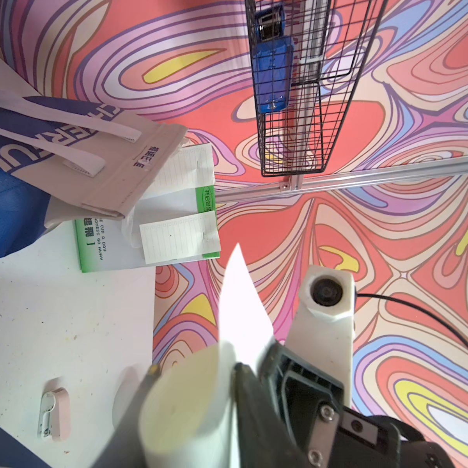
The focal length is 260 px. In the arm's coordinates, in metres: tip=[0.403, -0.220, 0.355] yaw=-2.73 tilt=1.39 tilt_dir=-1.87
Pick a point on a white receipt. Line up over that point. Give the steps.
White receipt: pixel (186, 171)
Where the gripper would land: left of the picture
Offset right in the picture ~ 0.283 m
Offset up in the picture ~ 0.279 m
Picture right, in the arm's axes = (cos(yaw), sin(yaw)) = (cos(-2.73), sin(-2.73)) = (-0.916, -0.400)
Picture up, in the arm's axes = (-sin(yaw), cos(yaw)) = (0.400, -0.916)
Move = offset right * picture right + offset up * picture up = 0.283 * (-0.916, -0.400) + 0.279 * (0.400, -0.916) = (-0.148, -0.369) m
New position = tip + move = (0.403, -0.220) + (-0.148, -0.369) = (0.255, -0.589) m
Distance to move = sqrt((-0.148)**2 + (-0.369)**2) = 0.398 m
Lined up already (within 0.02 m)? 0.398 >= 0.02, so no
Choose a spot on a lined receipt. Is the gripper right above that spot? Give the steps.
Lined receipt: pixel (181, 238)
Where the gripper would land: left of the picture
Offset right in the picture ~ 0.319 m
Offset up in the picture ~ 0.173 m
Picture right, in the arm's axes = (cos(yaw), sin(yaw)) = (cos(-2.73), sin(-2.73)) = (-0.916, -0.400)
Picture up, in the arm's axes = (-sin(yaw), cos(yaw)) = (0.400, -0.916)
Move = offset right * picture right + offset up * picture up = 0.319 * (-0.916, -0.400) + 0.173 * (0.400, -0.916) = (-0.223, -0.286) m
New position = tip + move = (0.403, -0.220) + (-0.223, -0.286) = (0.180, -0.506) m
Distance to move = sqrt((-0.223)**2 + (-0.286)**2) = 0.363 m
Lined up (within 0.02 m)? 0.363 >= 0.02, so no
